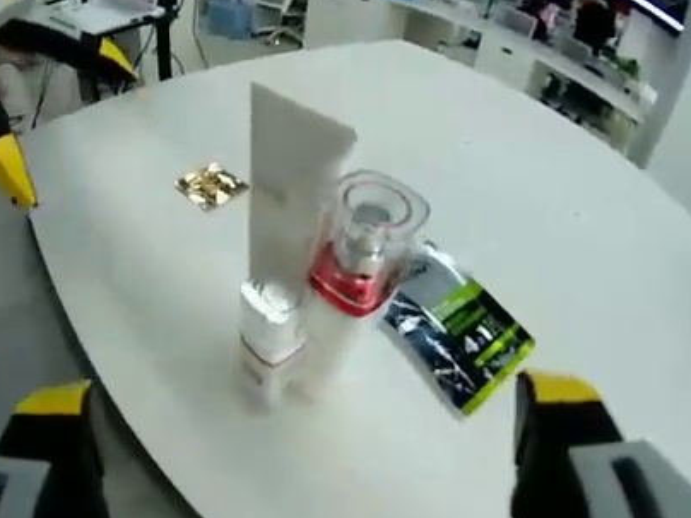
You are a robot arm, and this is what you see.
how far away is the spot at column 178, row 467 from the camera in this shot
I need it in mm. 188 mm
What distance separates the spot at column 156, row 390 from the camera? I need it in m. 0.220 m
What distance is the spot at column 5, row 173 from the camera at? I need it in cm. 13.1 cm
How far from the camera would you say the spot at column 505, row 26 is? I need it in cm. 265.7 cm
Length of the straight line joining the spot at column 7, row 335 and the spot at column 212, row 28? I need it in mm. 3609 mm
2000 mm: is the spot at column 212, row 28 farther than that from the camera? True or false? true
